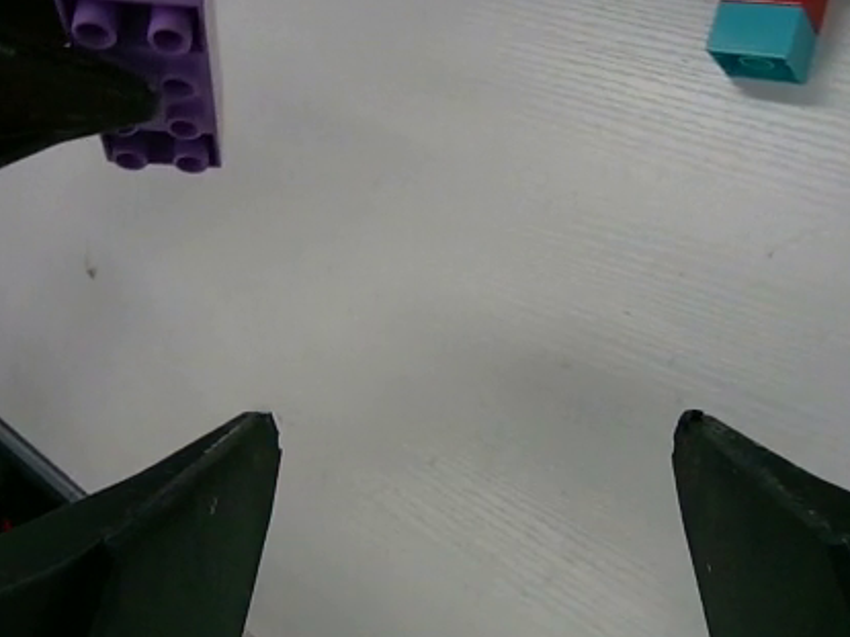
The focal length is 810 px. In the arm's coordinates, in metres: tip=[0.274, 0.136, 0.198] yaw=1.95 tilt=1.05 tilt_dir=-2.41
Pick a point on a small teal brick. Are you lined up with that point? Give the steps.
Small teal brick: pixel (758, 41)
Going straight down, the gripper lands at: (740, 407)
Gap right in the image ≈ 0.019 m
Gap up in the image ≈ 0.132 m
Image right, in the arm's axes = (cos(yaw), sin(yaw)) = (cos(1.95), sin(1.95)) = (-0.370, 0.929)
Image up, in the arm's axes = (-sin(yaw), cos(yaw)) = (-0.929, -0.370)
Move = gap right × image right + gap up × image up = 0.019 × (-0.370, 0.929) + 0.132 × (-0.929, -0.370) = (-0.130, -0.031) m
Target = tip + move = (0.274, 0.136) + (-0.130, -0.031) = (0.144, 0.105) m
Length of the move = √((-0.130)² + (-0.031)²) = 0.134 m
Lined up (within 0.02 m)? 0.134 ≥ 0.02, so no
